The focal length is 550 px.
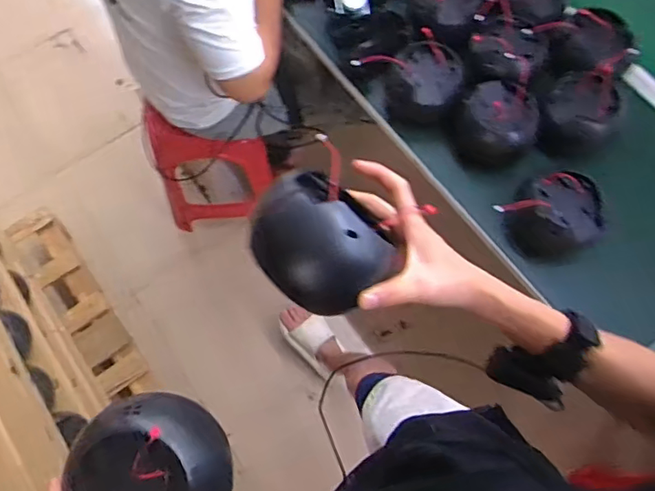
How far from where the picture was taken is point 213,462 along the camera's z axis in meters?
0.43

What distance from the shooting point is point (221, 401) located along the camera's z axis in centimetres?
146.0

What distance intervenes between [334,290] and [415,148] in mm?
527

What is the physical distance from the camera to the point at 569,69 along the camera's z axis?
86.0 cm

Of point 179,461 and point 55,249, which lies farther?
point 55,249

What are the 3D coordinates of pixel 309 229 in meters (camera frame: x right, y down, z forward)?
(-0.015, -0.013, 0.437)

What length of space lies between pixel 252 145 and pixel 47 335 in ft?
2.11

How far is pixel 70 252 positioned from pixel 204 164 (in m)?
0.45

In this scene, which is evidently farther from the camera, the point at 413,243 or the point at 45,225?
the point at 45,225

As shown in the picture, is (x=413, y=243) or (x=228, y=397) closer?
(x=413, y=243)

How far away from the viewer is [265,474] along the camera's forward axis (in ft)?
4.61

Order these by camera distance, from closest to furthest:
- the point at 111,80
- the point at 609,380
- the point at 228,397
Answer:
1. the point at 609,380
2. the point at 228,397
3. the point at 111,80

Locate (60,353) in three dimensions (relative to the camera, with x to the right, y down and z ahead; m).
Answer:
(-0.611, 0.246, 1.248)

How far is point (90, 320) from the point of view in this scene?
1439 millimetres

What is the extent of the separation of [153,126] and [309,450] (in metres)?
0.89

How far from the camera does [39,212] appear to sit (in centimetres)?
151.5

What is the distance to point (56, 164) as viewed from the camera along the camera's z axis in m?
1.73

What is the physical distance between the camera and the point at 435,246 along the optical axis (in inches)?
19.02

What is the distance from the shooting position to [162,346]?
1519mm

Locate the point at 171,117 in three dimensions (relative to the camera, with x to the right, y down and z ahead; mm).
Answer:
(-331, -273, 1160)

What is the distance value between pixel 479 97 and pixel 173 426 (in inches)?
26.47

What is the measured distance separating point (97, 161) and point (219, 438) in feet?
4.79

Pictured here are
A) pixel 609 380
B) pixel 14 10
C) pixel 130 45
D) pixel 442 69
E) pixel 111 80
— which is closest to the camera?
pixel 609 380
